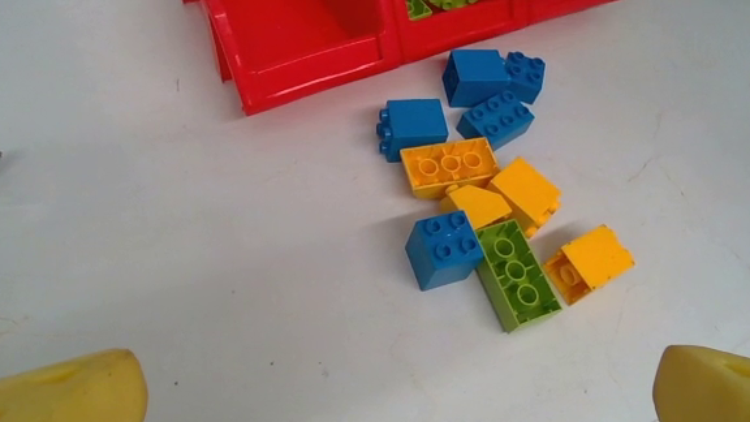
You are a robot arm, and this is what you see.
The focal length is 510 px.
> Someone meant to say 'the right one' of the yellow lego near (595, 257) and the small blue plastic brick near (443, 244), as the camera sees them, but said 'the left one' by mistake. Which did they intend, the yellow lego near (595, 257) or the small blue plastic brick near (443, 244)?
(A) the small blue plastic brick
(B) the yellow lego
(B)
> If the image were rotated 180 degrees, which side of the small blue plastic brick near (443, 244) would the yellow lego near (595, 257) be on, left or right?
(A) left
(B) right
(A)
